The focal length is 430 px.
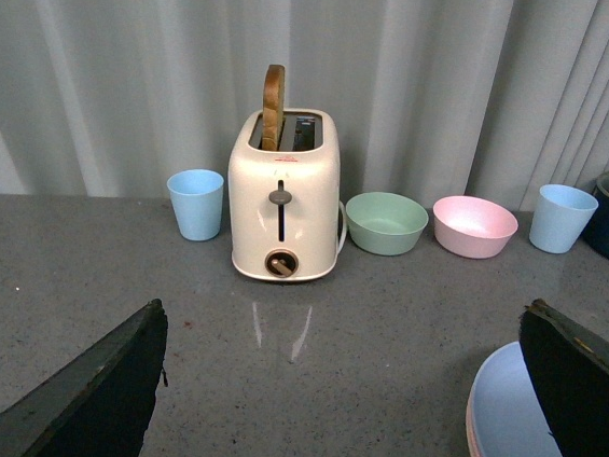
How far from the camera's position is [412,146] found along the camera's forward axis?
70.3 centimetres

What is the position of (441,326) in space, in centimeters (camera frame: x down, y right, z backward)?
(11.2, 15.8, -49.7)

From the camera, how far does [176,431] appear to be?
373 mm

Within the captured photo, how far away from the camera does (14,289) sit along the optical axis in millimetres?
526

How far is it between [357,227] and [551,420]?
20.59 inches

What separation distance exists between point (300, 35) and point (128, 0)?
237 mm

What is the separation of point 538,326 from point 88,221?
2.281 ft

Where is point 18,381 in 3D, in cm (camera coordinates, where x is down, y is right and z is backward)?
(14.7, -27.6, -41.2)

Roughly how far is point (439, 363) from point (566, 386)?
0.39m

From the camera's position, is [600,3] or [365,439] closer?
[365,439]

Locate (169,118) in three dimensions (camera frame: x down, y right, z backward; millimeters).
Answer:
(-167, -204, -647)

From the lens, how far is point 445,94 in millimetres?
628

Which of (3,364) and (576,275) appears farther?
(576,275)

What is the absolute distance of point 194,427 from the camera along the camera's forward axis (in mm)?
377

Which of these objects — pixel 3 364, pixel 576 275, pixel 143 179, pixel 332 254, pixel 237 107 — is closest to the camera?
pixel 3 364

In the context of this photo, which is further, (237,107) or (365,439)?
(237,107)

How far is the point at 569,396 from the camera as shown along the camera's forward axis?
3.32 inches

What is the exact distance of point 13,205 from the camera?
2.328ft

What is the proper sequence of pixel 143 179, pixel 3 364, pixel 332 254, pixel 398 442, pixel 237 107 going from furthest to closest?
pixel 143 179 > pixel 237 107 > pixel 332 254 > pixel 3 364 > pixel 398 442

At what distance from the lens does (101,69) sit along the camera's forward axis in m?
0.63

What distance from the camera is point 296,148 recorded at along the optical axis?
522 mm

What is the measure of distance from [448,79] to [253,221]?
0.36 metres

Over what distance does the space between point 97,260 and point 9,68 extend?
1.096 ft
